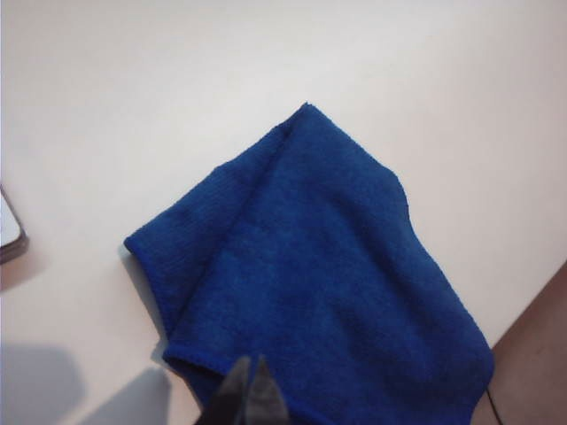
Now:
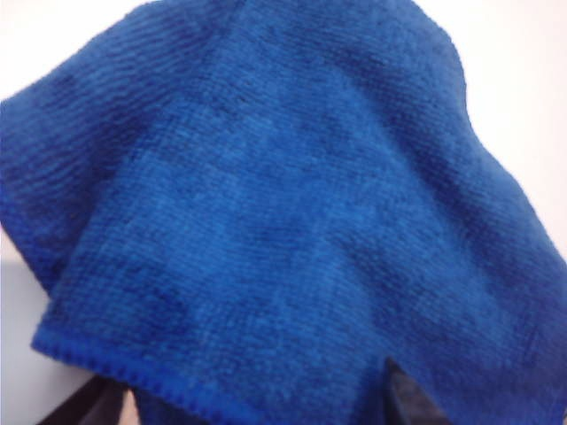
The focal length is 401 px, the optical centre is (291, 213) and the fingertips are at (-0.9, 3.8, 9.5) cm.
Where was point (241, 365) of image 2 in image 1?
[279, 371]
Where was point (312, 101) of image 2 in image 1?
[315, 222]
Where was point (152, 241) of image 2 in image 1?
[232, 302]
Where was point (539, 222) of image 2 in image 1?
[449, 292]
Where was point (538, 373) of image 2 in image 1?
[450, 385]
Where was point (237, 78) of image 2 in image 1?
[274, 209]
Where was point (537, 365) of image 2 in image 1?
[449, 380]
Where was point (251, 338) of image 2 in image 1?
[283, 357]
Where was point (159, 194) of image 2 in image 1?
[234, 275]
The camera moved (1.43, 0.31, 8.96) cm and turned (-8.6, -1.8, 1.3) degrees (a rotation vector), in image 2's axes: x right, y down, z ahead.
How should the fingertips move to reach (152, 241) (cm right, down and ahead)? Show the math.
Match in image 1: (232, 302)
Lens distortion: small
Without the rotation = (232, 302) rotated by (8.6, 1.8, -1.3) degrees = (247, 241)
Shift in x = 247 - 152 = 95 px
Pixels from centre = 247 - 291 = -44 px
Depth = (focal length × move right - pixels from centre × move ahead) / shift = (401 × 1.43 - (-44) × 8.96) / 95 = (573.43 - (-394.24)) / 95 = 967.67 / 95 = 10.2 cm
Right of the camera = (x - centre x) × depth / focal length = (152 - 291) × 10.2 / 401 = -3.5 cm
Down from the camera = (y - centre y) × depth / focal length = (241 - 213) × 10.2 / 401 = 0.7 cm
Offset = (right, down, depth) - fingertips = (-3.5, 0.7, 10.2) - (-0.9, 3.8, 9.5) = (-2.6, -3.1, 0.7) cm
Between the fingers? no
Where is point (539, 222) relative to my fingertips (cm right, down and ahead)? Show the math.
Match in image 1: (449, 292)
Lens distortion: small
Without the rotation = (449, 292) rotated by (8.6, 1.8, -1.3) degrees = (462, 228)
Shift in x = 462 - 539 = -77 px
Pixels from centre = 462 - 291 = 171 px
Depth = (focal length × move right - pixels from centre × move ahead) / shift = (401 × 1.43 - 171 × 8.96) / (-77) = (573.43 - 1532.16) / (-77) = -958.73 / (-77) = 12.5 cm
Right of the camera = (x - centre x) × depth / focal length = (539 - 291) × 12.5 / 401 = 7.7 cm
Down from the camera = (y - centre y) × depth / focal length = (222 - 213) × 12.5 / 401 = 0.3 cm
Offset = (right, down, depth) - fingertips = (7.7, 0.3, 12.5) - (-0.9, 3.8, 9.5) = (8.6, -3.5, 3.0) cm
Between the fingers? no
